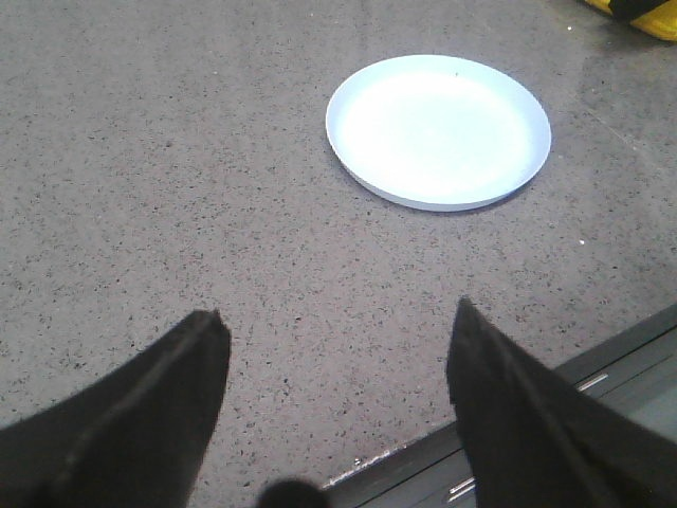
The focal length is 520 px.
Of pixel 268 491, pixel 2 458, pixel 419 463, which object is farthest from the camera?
pixel 419 463

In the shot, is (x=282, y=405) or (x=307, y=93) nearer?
(x=282, y=405)

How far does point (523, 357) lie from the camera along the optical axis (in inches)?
3.67

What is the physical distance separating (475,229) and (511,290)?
55 mm

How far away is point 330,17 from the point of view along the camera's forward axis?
1.841 feet

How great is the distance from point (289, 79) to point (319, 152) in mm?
105

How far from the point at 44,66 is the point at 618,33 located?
1.888 ft

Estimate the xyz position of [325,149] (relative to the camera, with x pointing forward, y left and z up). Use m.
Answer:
(0.434, 0.012, 0.068)

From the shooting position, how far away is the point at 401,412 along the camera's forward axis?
0.989 feet

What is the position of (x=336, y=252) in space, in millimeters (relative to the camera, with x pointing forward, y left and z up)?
(370, 2, -16)

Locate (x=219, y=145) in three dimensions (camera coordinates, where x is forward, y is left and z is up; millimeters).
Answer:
(437, 101, 71)

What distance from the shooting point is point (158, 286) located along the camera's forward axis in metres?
0.35

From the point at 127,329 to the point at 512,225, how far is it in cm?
27.6

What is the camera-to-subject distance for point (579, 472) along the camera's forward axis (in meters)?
0.07

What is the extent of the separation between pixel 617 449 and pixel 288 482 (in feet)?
0.80

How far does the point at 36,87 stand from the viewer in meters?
0.48

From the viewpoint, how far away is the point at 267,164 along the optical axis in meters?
0.42

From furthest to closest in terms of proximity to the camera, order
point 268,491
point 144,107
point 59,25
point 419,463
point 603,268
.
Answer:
point 59,25 > point 144,107 > point 603,268 > point 419,463 > point 268,491

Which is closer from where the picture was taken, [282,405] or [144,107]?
[282,405]

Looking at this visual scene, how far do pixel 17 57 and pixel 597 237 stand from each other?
1.801ft

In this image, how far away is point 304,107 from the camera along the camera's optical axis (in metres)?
0.47

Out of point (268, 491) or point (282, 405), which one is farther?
point (282, 405)

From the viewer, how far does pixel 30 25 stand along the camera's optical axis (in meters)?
0.55
